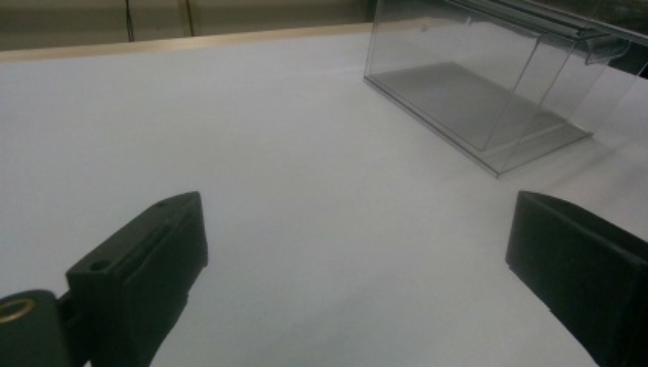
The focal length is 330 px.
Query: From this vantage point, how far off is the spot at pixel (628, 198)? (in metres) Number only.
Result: 0.265
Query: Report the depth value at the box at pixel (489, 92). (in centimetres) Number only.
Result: 26.8
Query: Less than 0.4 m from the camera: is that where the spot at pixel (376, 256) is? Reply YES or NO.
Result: YES
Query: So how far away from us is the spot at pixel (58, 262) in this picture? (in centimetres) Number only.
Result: 17.4
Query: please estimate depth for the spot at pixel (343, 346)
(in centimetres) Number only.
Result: 15.7
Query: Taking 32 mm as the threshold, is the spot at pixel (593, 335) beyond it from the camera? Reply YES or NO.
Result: YES
